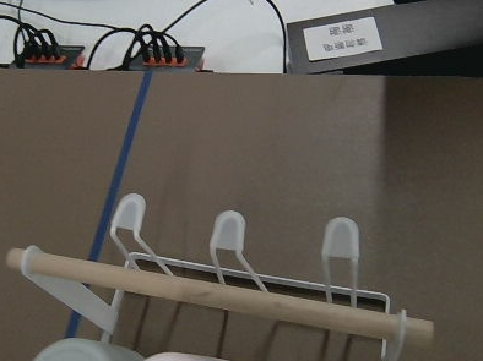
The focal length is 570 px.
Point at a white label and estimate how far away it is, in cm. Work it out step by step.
Location: (345, 38)
Endpoints: (307, 46), (378, 32)
Span in pixels = √((378 − 307)² + (46 − 32)²) = 72 px
Actual span ≈ 8.0 cm
Depth = focal length × actual span ÷ span in pixels = 570 × 8.0 ÷ 72 = 63.3 cm
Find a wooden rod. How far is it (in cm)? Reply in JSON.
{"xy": [282, 307], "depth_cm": 30.3}
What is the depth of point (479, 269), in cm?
46.3
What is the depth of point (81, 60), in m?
0.786
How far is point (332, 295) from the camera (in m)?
0.476
